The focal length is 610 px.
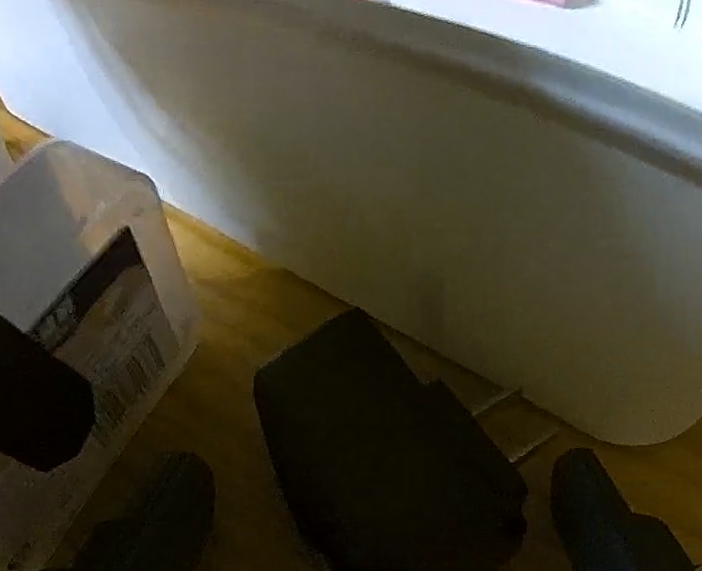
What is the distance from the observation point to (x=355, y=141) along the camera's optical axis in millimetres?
101

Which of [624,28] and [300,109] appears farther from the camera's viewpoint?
[624,28]

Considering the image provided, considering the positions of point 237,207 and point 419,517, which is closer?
point 419,517

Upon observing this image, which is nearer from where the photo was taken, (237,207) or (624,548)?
(624,548)

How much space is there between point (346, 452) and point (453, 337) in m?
0.039

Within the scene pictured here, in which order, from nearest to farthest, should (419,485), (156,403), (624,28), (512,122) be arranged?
1. (512,122)
2. (419,485)
3. (156,403)
4. (624,28)

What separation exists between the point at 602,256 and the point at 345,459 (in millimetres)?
55

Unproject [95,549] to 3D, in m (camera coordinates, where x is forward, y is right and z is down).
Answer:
(0.080, -0.039, 0.040)

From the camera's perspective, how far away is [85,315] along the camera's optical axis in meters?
0.103

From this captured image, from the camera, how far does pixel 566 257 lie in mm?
89

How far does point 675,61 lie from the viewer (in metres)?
0.225

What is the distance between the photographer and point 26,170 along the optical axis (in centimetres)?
10.9

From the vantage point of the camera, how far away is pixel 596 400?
4.38 inches

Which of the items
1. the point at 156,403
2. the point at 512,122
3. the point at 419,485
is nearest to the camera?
the point at 512,122

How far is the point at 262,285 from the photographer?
0.162m

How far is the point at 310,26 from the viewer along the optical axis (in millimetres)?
86

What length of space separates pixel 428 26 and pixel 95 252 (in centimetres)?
6.8

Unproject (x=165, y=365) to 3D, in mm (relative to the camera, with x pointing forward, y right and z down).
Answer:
(136, -43, 18)

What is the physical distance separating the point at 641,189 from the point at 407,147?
0.124ft

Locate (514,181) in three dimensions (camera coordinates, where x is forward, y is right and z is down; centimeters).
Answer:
(8.4, 2.3, -1.5)

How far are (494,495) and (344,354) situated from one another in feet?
0.131

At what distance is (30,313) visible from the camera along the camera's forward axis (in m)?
0.092

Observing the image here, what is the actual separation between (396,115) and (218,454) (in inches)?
3.32
